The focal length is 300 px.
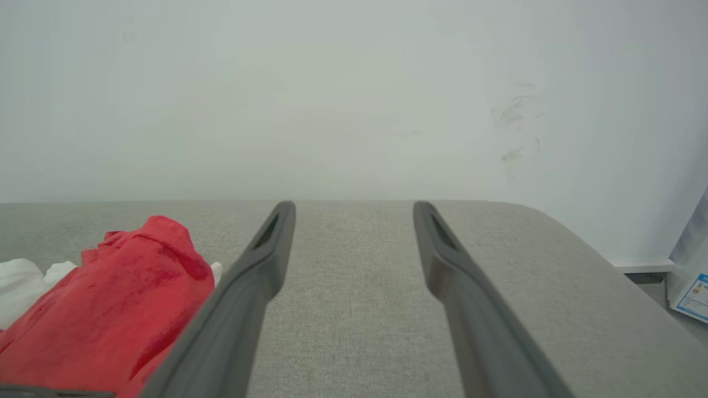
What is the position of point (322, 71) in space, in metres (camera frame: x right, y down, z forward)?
(-0.058, -0.238, 0.539)

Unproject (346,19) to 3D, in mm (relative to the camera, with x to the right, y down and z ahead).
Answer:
(-13, -315, 505)

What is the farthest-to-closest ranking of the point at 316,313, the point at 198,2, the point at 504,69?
the point at 504,69, the point at 198,2, the point at 316,313

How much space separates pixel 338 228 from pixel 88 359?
10.39 inches

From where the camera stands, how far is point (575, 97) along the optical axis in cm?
57.3

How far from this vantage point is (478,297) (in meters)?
0.070

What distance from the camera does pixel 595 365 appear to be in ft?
0.733

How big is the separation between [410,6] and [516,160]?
1.230ft

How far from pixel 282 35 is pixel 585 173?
0.697 m

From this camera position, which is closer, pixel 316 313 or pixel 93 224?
pixel 316 313

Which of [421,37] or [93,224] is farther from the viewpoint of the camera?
[421,37]

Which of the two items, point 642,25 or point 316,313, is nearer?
point 316,313

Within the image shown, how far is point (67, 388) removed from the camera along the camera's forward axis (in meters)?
0.143

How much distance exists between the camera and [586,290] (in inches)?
11.76

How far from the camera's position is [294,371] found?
0.692 feet

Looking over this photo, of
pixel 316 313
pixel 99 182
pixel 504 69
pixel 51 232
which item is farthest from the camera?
pixel 99 182

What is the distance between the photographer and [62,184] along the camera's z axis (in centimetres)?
62.7

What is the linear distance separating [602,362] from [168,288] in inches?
13.14

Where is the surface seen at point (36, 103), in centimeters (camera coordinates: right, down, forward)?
(-64.3, -19.2, 55.1)

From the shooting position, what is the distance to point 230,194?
25.18 inches

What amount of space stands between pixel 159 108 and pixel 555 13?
0.764m

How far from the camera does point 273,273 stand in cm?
8.3

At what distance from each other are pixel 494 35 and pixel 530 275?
17.22 inches
